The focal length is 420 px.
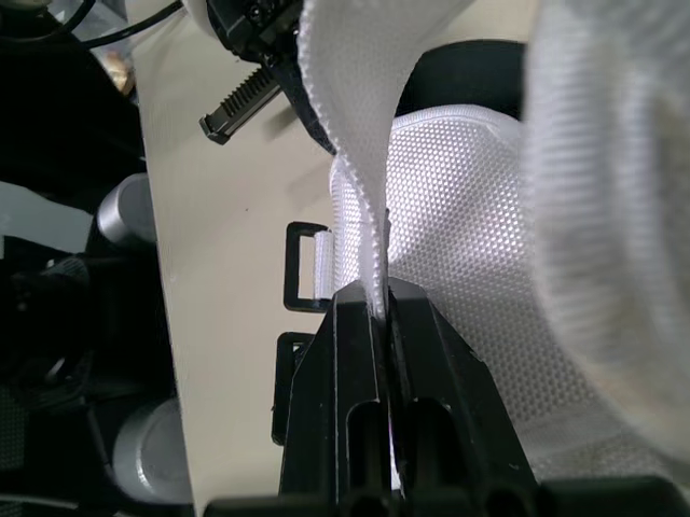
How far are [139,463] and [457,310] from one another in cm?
31.4

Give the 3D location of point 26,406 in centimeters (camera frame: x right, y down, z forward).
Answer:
(-25.4, 11.5, 32.7)

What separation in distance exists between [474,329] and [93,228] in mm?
429

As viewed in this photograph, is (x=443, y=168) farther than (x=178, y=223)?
No

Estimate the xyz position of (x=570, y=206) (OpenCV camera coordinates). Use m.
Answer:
(0.053, -0.013, 0.100)

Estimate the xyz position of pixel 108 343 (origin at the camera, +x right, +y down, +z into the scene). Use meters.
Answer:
(-0.195, 0.067, 0.338)

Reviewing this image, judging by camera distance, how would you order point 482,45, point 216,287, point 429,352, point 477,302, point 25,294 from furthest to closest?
point 25,294
point 216,287
point 482,45
point 477,302
point 429,352

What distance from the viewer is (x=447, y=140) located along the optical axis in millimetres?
125

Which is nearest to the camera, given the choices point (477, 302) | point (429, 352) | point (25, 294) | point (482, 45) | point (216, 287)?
point (429, 352)

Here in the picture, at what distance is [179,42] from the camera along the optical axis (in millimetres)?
274

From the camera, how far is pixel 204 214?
0.226m

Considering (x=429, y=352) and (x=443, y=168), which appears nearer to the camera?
(x=429, y=352)

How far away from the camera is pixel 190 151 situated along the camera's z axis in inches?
9.59

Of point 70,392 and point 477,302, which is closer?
point 477,302

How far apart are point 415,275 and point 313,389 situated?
5.7cm

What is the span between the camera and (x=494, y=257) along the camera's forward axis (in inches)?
4.24

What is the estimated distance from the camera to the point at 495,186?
0.377 ft

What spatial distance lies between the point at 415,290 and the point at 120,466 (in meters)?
0.347

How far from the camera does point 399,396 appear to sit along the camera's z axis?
0.066 meters

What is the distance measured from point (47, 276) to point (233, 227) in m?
0.225

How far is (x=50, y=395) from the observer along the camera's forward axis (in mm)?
321

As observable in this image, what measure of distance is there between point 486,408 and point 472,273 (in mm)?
52

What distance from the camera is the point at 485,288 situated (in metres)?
0.106
